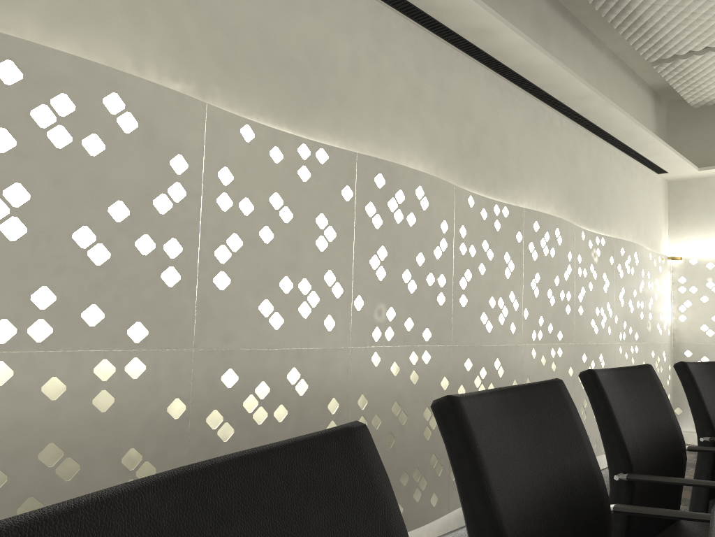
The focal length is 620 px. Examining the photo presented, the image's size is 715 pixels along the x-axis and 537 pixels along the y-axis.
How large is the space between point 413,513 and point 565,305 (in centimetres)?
156

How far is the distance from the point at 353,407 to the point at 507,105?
1744 mm

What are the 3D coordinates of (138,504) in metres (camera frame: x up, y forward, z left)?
(-0.13, 0.35, 0.12)

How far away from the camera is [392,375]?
2.21 metres

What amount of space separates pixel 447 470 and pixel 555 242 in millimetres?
1367

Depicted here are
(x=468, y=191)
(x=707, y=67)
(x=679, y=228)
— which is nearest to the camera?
(x=468, y=191)

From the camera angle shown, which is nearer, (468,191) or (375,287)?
(375,287)

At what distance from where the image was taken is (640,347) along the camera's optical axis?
4.17 metres

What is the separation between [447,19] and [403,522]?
224 centimetres

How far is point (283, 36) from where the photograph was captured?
6.36ft

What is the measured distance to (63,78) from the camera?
1354mm

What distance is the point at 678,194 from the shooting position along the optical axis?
191 inches

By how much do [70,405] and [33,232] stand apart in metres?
0.39

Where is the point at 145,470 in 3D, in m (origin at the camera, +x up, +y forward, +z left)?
(-0.51, 1.55, 0.53)

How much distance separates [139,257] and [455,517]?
1764mm

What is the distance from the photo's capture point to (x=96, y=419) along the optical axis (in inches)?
55.6

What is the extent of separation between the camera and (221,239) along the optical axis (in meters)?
1.67

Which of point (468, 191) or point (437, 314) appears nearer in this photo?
point (437, 314)

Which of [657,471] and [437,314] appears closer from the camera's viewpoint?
[657,471]

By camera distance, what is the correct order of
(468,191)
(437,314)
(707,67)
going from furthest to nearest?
1. (707,67)
2. (468,191)
3. (437,314)

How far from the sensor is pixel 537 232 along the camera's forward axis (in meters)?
3.04

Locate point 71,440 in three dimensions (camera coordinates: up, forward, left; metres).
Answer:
(-0.38, 1.37, 0.63)

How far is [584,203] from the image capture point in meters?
3.66
